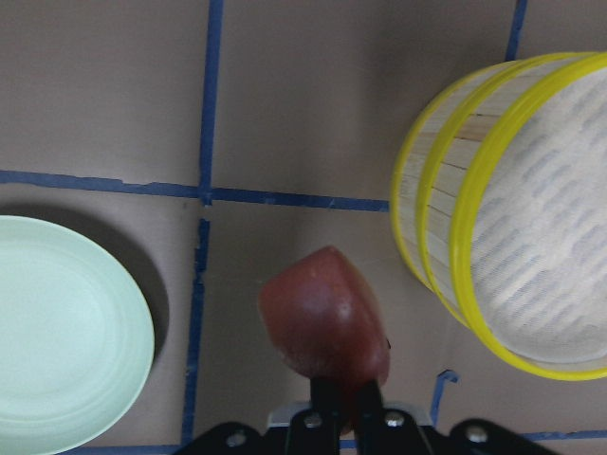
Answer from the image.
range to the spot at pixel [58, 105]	0.324 m
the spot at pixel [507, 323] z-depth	0.324 m
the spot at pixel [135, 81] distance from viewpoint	0.329 m
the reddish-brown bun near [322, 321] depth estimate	0.151 m
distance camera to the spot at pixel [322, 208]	0.377 m
